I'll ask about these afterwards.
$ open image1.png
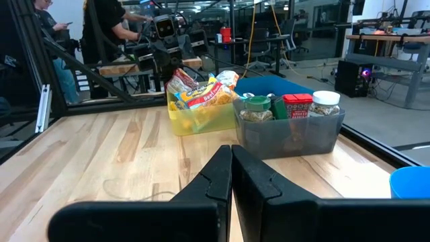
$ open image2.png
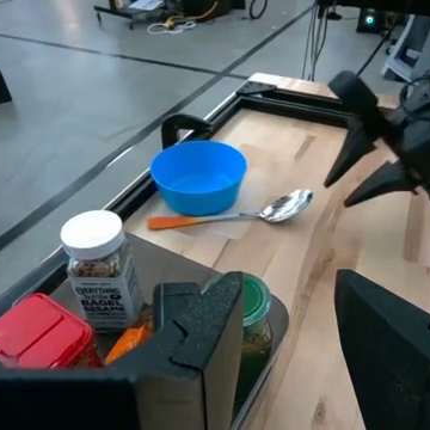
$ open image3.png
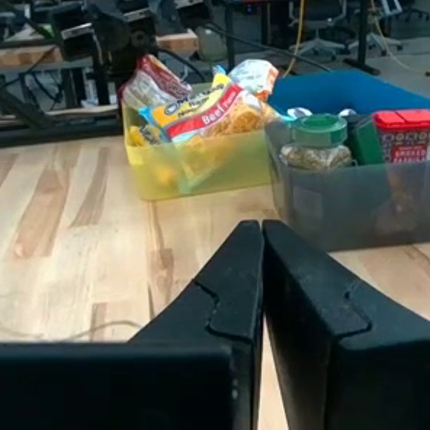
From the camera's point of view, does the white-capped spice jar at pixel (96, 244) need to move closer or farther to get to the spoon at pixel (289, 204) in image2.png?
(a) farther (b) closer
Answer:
a
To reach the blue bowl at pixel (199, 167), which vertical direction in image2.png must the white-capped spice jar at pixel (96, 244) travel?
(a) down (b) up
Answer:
b
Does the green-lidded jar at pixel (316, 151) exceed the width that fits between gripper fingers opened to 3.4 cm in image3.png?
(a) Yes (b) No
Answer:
a
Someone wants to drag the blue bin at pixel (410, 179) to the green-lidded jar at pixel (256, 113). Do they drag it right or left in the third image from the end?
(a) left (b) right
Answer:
a
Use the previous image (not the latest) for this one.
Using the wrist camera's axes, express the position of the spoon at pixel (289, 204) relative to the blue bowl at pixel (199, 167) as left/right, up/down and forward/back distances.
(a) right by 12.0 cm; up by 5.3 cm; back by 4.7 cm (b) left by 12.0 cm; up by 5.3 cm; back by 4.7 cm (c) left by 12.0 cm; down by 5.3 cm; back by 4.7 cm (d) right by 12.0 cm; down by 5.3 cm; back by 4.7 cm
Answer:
d
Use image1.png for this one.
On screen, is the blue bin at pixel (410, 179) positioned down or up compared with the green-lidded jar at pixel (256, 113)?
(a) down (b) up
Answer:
a
